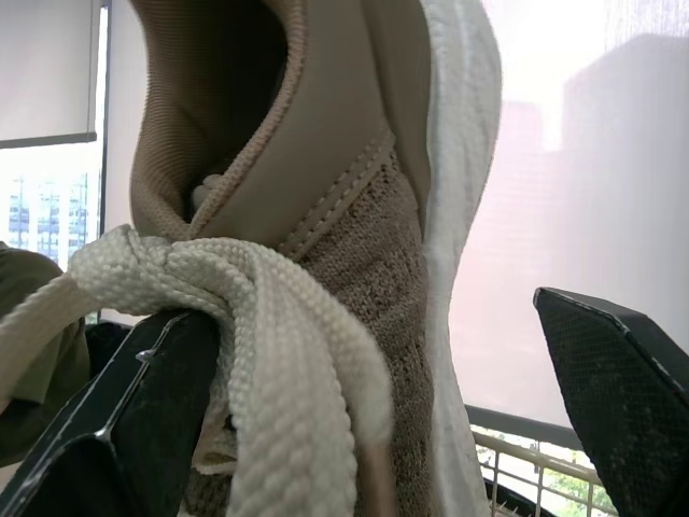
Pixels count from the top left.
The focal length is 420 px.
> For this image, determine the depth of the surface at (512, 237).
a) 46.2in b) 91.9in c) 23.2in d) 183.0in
c)
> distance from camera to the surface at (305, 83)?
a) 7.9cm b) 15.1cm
a)
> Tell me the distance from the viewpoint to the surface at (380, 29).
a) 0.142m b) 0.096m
b)
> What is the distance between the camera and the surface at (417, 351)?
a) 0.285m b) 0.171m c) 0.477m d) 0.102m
d)
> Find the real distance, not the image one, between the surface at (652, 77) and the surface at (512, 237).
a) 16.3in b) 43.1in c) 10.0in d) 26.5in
c)
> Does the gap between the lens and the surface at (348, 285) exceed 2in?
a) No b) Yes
b)
